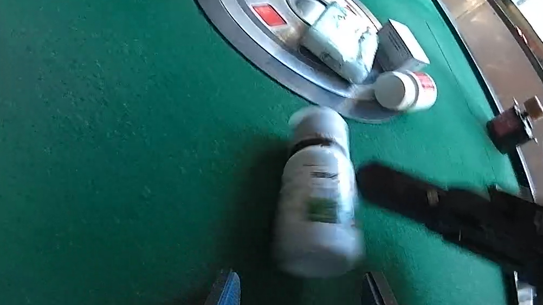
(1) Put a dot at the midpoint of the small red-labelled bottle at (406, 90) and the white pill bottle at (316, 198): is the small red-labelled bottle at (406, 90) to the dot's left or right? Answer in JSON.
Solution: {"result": "right"}
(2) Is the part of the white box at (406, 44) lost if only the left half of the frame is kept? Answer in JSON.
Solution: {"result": "yes"}
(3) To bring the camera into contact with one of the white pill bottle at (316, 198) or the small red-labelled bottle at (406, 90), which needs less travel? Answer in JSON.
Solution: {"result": "the white pill bottle"}
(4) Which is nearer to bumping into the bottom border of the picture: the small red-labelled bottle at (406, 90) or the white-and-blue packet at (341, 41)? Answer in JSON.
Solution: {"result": "the small red-labelled bottle"}
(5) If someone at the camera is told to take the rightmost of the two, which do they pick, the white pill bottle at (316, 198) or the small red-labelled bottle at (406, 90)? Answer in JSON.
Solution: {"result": "the small red-labelled bottle"}
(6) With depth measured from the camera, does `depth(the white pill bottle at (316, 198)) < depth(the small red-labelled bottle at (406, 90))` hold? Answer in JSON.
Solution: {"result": "yes"}
